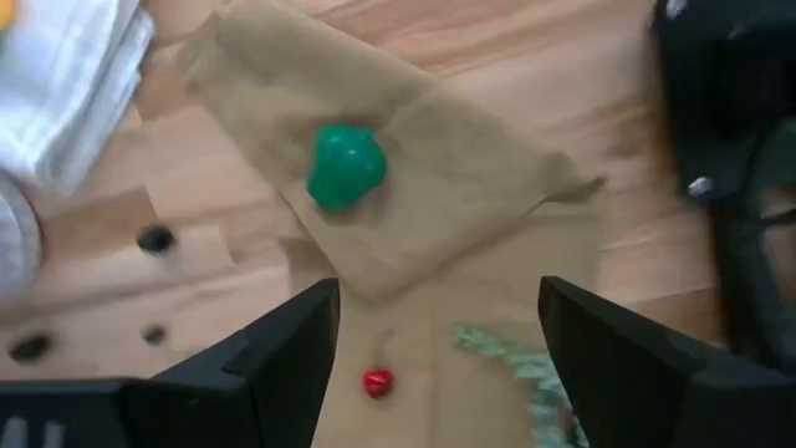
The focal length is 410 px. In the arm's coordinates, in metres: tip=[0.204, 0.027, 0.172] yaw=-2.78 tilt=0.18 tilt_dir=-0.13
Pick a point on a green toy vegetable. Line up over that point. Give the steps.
Green toy vegetable: pixel (350, 169)
Going straight down, the gripper lands at: (463, 183)
Gap right in the image ≈ -0.068 m
Gap up in the image ≈ 0.012 m
Image right, in the arm's axes = (cos(yaw), sin(yaw)) = (cos(-2.78), sin(-2.78)) = (-0.935, -0.354)
Image up, in the arm's axes = (-sin(yaw), cos(yaw)) = (0.354, -0.935)
Move = gap right × image right + gap up × image up = -0.068 × (-0.935, -0.354) + 0.012 × (0.354, -0.935) = (0.068, 0.013) m
Goal = tip + move = (0.204, 0.027) + (0.068, 0.013) = (0.272, 0.040) m
Length of the move = √(0.068² + 0.013²) = 0.069 m
Already lined up (within 0.02 m)? 0.069 ≥ 0.02, so no
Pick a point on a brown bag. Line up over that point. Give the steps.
Brown bag: pixel (476, 223)
Going straight down, the gripper lands at: (463, 183)
Gap right in the image ≈ 0.012 m
Gap up in the image ≈ -0.026 m
Image right, in the arm's axes = (cos(yaw), sin(yaw)) = (cos(-2.78), sin(-2.78)) = (-0.935, -0.354)
Image up, in the arm's axes = (-sin(yaw), cos(yaw)) = (0.354, -0.935)
Move = gap right × image right + gap up × image up = 0.012 × (-0.935, -0.354) + (-0.026) × (0.354, -0.935) = (-0.020, 0.020) m
Goal = tip + move = (0.204, 0.027) + (-0.020, 0.020) = (0.184, 0.047) m
Length of the move = √((-0.020)² + 0.020²) = 0.028 m
Already lined up (within 0.02 m)? 0.028 ≥ 0.02, so no
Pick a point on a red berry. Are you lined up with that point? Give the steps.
Red berry: pixel (377, 381)
Going straight down, the gripper lands at: (463, 183)
Gap right in the image ≈ -0.058 m
Gap up in the image ≈ -0.157 m
Image right, in the arm's axes = (cos(yaw), sin(yaw)) = (cos(-2.78), sin(-2.78)) = (-0.935, -0.354)
Image up, in the arm's axes = (-sin(yaw), cos(yaw)) = (0.354, -0.935)
Move = gap right × image right + gap up × image up = -0.058 × (-0.935, -0.354) + (-0.157) × (0.354, -0.935) = (-0.001, 0.167) m
Goal = tip + move = (0.204, 0.027) + (-0.001, 0.167) = (0.203, 0.194) m
Length of the move = √((-0.001)² + 0.167²) = 0.167 m
Lined up (within 0.02 m)? 0.167 ≥ 0.02, so no
